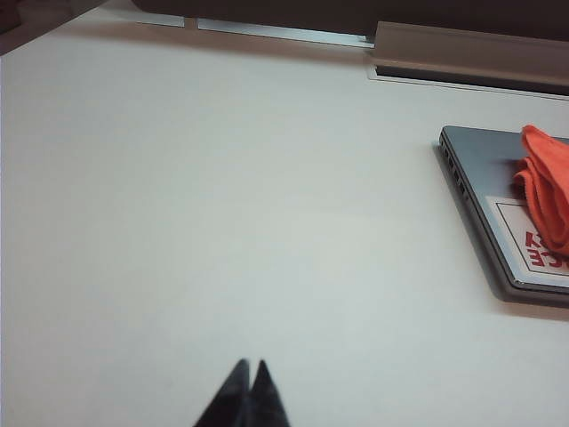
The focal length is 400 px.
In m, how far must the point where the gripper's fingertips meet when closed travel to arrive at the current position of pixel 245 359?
0.14

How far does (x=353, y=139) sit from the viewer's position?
0.45 m

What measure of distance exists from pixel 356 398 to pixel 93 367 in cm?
14.0

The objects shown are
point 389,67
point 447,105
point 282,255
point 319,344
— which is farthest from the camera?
point 389,67

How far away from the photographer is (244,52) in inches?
25.58

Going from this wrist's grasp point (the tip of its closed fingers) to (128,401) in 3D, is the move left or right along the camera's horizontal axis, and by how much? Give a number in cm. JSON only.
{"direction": "left", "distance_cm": 7.3}

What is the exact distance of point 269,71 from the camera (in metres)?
0.59

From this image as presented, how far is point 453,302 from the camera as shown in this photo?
0.894ft

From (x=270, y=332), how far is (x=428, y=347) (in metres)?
0.10

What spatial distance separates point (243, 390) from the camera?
0.09 metres

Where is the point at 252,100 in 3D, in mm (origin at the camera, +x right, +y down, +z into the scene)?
(-49, -142, 506)

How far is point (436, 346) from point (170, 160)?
0.908 feet

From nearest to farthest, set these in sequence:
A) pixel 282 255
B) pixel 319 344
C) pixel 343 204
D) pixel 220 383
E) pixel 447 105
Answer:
pixel 220 383 → pixel 319 344 → pixel 282 255 → pixel 343 204 → pixel 447 105

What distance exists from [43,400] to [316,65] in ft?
1.85

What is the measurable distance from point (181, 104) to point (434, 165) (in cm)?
29.5

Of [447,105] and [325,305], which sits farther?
[447,105]

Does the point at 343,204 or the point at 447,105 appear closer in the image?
the point at 343,204

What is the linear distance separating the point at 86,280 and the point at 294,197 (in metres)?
0.17

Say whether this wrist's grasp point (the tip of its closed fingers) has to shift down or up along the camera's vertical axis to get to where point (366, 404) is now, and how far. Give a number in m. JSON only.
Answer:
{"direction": "down", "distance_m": 0.061}

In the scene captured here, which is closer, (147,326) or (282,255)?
(147,326)

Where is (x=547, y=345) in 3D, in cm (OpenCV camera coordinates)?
(15.8, 8.1, 25.0)

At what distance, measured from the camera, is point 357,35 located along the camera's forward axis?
702 mm

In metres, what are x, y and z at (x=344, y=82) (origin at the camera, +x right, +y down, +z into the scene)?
(0.076, -0.191, 0.584)

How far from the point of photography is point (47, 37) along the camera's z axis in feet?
2.05

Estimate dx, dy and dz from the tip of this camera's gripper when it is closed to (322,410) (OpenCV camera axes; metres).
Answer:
(0.025, 0.062, 0.113)

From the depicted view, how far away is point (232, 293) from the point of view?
26.3cm

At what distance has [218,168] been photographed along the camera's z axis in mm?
378
